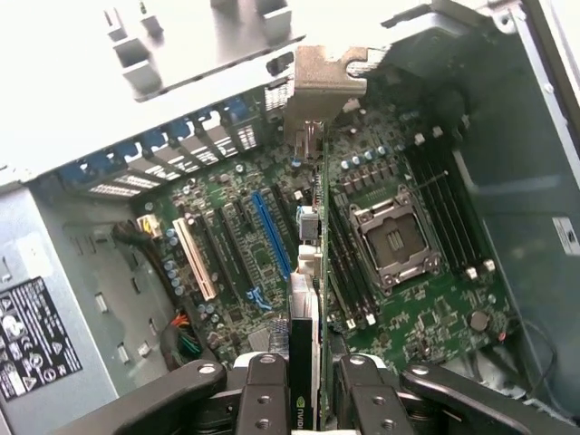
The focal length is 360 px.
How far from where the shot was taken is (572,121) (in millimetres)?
227

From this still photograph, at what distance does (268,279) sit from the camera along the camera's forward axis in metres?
0.369

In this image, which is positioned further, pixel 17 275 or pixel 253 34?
pixel 253 34

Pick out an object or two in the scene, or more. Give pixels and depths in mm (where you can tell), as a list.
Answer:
- gpu (313, 272)
- processor socket (395, 240): 371 mm

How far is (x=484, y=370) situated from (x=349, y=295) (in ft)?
0.594

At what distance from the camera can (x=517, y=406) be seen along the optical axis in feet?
0.273

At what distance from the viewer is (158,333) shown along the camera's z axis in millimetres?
310

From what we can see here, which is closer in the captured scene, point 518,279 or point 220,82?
point 220,82

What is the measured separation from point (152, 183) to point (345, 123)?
0.202m

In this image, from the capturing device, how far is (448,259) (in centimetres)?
37.3

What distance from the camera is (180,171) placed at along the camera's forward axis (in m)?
0.339

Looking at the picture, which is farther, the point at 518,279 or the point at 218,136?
the point at 518,279

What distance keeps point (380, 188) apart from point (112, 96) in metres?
0.300

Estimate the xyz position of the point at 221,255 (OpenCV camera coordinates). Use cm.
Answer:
(-6.9, 3.4, 36.4)

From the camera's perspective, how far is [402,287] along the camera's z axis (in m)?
0.374

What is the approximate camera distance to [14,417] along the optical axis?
21.7 centimetres

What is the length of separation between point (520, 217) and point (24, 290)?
38.2 centimetres

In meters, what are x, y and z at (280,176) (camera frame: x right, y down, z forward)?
(-0.009, -0.047, 0.369)
